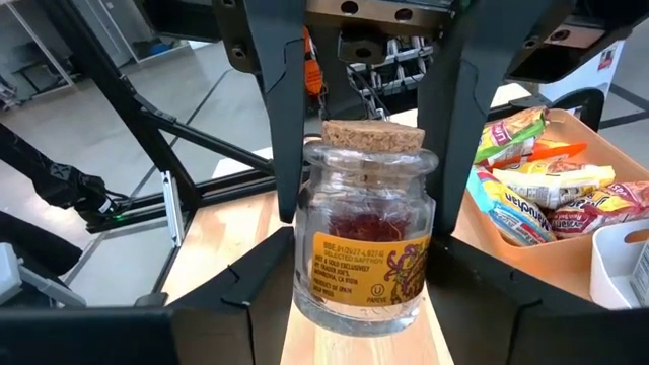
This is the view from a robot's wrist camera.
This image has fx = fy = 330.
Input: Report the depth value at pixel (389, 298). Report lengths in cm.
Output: 9.0
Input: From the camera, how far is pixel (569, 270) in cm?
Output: 36.7
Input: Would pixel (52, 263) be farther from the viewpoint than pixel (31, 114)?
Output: No.
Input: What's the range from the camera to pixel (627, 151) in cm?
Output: 162.2
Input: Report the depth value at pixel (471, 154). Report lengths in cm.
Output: 10.1
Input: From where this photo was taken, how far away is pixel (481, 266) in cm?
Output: 7.5
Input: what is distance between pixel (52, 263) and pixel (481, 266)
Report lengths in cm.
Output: 156.9
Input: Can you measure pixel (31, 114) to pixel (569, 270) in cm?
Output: 729.8
